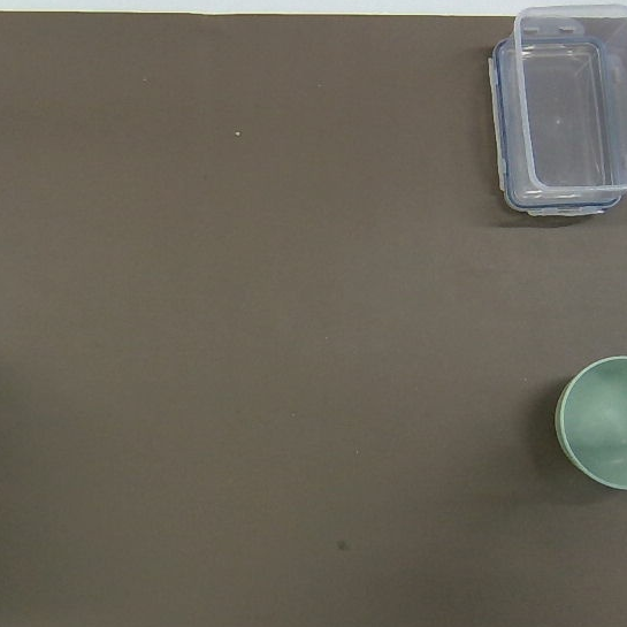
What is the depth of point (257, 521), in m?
0.838
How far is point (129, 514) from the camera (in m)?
0.841
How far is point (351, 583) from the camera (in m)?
0.832
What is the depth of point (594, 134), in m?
0.880
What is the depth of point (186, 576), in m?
0.836
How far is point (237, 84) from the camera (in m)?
0.890
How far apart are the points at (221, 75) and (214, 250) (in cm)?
20.0
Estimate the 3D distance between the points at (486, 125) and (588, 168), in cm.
12.4
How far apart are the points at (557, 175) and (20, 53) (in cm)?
61.7
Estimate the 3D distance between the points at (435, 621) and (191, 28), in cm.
70.0
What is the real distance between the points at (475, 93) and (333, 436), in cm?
41.9
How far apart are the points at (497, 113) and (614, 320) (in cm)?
26.0
